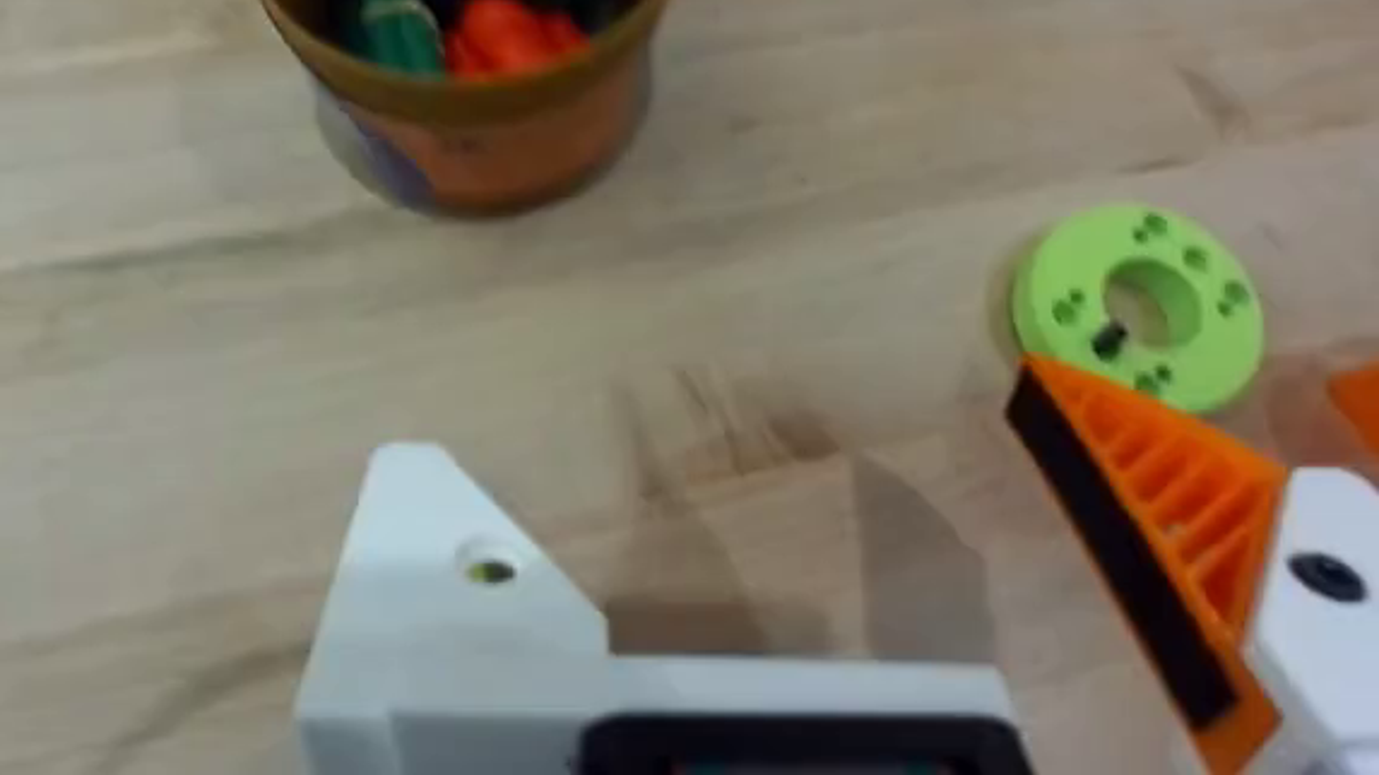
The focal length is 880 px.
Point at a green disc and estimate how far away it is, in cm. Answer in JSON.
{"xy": [1134, 249], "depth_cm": 33.6}
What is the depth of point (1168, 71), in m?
0.395
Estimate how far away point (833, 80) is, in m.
0.386
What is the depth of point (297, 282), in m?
0.337
